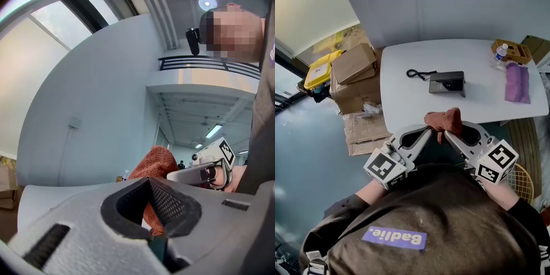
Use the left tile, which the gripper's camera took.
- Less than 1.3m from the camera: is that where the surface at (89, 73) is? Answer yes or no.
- yes
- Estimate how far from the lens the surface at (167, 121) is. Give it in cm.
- 297.1cm
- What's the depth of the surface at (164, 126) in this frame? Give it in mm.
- 3225mm
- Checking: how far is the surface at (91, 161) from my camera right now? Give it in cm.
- 77.1cm
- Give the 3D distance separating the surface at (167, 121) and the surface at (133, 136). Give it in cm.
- 207.7cm
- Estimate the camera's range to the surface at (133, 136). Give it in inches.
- 54.0in
